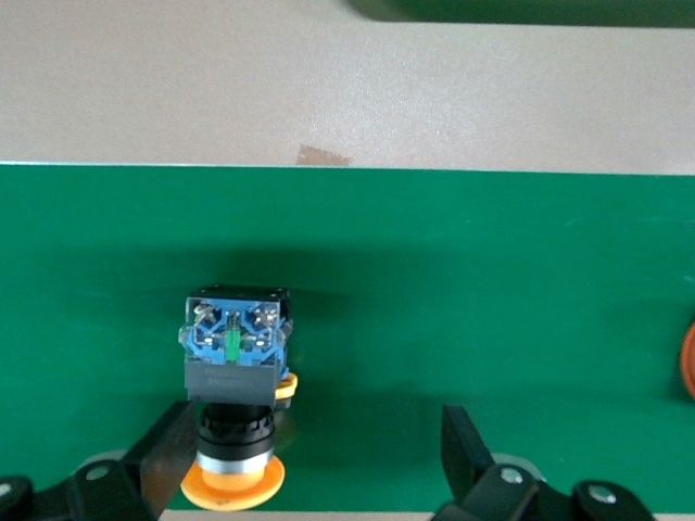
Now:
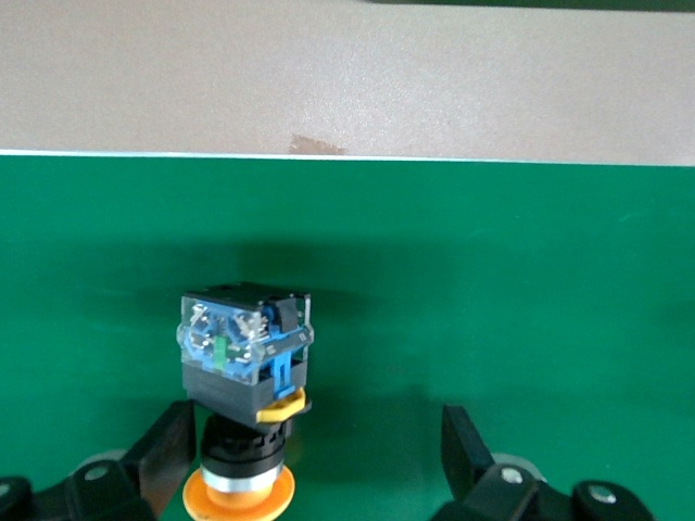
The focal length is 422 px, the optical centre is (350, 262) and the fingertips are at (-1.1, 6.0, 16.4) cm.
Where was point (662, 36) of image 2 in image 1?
[652, 51]
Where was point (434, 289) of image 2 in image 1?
[428, 291]
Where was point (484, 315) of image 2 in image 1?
[476, 316]
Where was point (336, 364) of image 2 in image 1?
[328, 362]
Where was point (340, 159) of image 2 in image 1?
[345, 167]
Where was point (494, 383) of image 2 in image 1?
[485, 381]
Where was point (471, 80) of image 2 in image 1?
[470, 93]
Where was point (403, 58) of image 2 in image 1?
[405, 72]
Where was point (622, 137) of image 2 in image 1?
[615, 146]
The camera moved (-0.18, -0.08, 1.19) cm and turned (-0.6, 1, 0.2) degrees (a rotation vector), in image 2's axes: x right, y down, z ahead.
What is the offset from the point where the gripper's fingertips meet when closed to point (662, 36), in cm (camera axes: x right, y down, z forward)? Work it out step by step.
Match in image 1: (652, 51)
Lens distortion: small
Corrected for the turn = (652, 51) rotated by (0.6, -1, -0.2) degrees = (642, 47)
Shift in x = 642 - 662 = -20 px
Pixels from centre = 642 - 350 = 292 px
Depth = (focal length * move right - pixels from centre * move ahead) / shift = (422 * (-0.18) - 292 * 1.19) / (-20) = (-75.96 - 347.48) / (-20) = -423.44 / (-20) = 21.2 cm
Right of the camera ≈ 15.9 cm
Down from the camera ≈ -11.5 cm
From the fingertips = (right, down, depth) - fingertips = (15.9, -11.5, 21.2) - (-1.1, 6.0, 16.4) = (17.0, -17.5, 4.8) cm
Would closing now pinch that exact spot? no
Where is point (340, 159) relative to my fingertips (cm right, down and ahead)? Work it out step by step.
Match in image 1: (345, 167)
Lens distortion: small
Corrected for the turn = (345, 167) rotated by (0.6, -1, -0.2) degrees = (337, 162)
Shift in x = 337 - 340 = -3 px, too small to triangulate
Estimated depth ≈ 14.9 cm
Right of the camera = (x - centre x) * depth / focal length = (340 - 350) * 14.9 / 422 = -0.4 cm
Down from the camera = (y - centre y) * depth / focal length = (159 - 262) * 14.9 / 422 = -3.6 cm
From the fingertips = (right, down, depth) - fingertips = (-0.4, -3.6, 14.9) - (-1.1, 6.0, 16.4) = (0.7, -9.6, -1.5) cm
Would closing now pinch that exact spot? no
